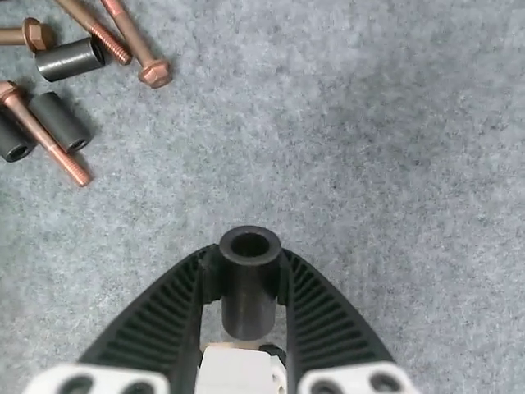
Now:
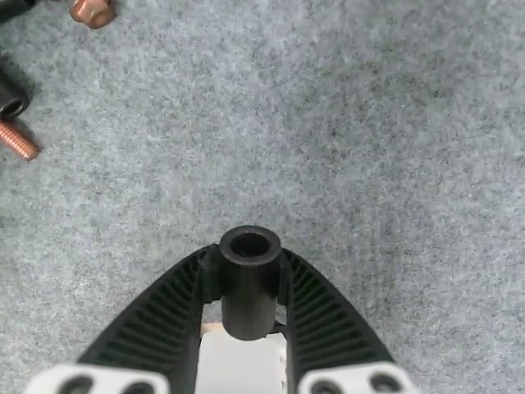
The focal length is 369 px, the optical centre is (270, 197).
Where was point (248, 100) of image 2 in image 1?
[268, 154]
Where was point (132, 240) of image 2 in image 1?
[157, 261]
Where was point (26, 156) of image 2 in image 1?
[81, 182]
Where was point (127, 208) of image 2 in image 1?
[157, 233]
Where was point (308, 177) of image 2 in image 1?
[311, 220]
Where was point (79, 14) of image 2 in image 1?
[146, 77]
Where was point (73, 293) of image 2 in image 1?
[98, 305]
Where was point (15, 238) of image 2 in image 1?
[56, 251]
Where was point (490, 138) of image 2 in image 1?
[463, 201]
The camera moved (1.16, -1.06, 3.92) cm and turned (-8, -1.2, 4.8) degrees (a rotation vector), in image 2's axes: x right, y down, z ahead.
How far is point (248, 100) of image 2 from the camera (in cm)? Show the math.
In image 1: (268, 154)
Lens distortion: small
With the camera's turn undone = (268, 154) rotated by (8, 1.2, -4.8) degrees = (270, 101)
Shift in x = 270 − 248 = 22 px
Pixels from centre = 270 − 270 = 0 px
Depth = (focal length × move right − pixels from centre × move ahead) ÷ shift = (369 × 1.16 − 0 × 3.92) ÷ 22 = (428.04 − 0) ÷ 22 = 428.04 ÷ 22 = 19.5 cm
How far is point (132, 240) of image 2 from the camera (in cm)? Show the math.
In image 1: (157, 261)
Lens distortion: small
With the camera's turn undone = (157, 261) rotated by (8, 1.2, -4.8) degrees = (171, 217)
Shift in x = 171 − 132 = 39 px
Pixels from centre = 171 − 270 = -99 px
Depth = (focal length × move right − pixels from centre × move ahead) ÷ shift = (369 × 1.16 − (-99) × 3.92) ÷ 39 = (428.04 − (-388.08)) ÷ 39 = 816.12 ÷ 39 = 20.9 cm
